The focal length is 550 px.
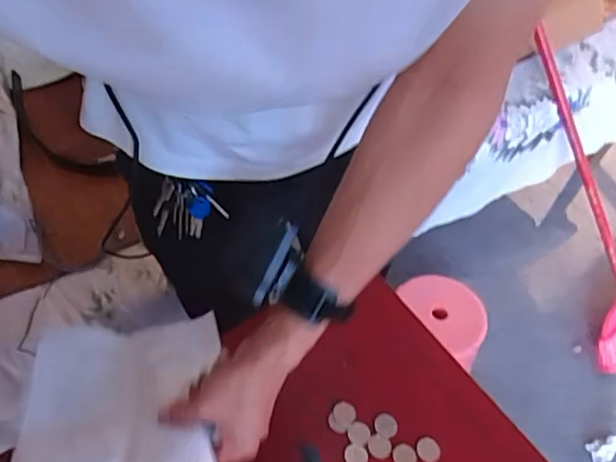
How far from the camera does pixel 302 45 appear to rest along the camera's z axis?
348 mm

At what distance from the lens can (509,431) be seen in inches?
23.77

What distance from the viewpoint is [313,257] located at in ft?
1.48

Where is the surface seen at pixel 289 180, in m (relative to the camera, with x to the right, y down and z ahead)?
(-0.022, -0.050, 0.599)

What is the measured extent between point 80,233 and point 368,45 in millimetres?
805

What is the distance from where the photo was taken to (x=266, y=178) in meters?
0.59

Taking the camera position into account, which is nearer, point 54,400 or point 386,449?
point 54,400

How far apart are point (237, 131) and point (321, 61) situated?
15.8cm

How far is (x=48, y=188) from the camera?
3.407 ft

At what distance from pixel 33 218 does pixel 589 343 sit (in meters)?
1.32

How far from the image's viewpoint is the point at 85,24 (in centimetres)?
30.4

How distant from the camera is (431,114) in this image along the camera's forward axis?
0.40m

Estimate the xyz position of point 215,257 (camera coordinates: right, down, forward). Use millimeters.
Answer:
(-113, 33, 662)

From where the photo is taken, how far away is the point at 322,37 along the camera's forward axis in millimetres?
343

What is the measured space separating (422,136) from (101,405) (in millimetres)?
381

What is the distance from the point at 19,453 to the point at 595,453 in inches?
49.92

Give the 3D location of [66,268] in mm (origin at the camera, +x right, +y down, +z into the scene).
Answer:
(-432, 66, 946)

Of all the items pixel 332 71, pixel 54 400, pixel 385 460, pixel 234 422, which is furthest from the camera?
pixel 385 460

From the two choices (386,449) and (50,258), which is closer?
(386,449)

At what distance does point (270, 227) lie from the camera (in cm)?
64.1

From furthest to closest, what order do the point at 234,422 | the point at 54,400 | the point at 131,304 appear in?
the point at 131,304
the point at 54,400
the point at 234,422

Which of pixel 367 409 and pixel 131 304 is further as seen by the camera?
pixel 131 304

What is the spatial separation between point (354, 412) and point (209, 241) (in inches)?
10.04
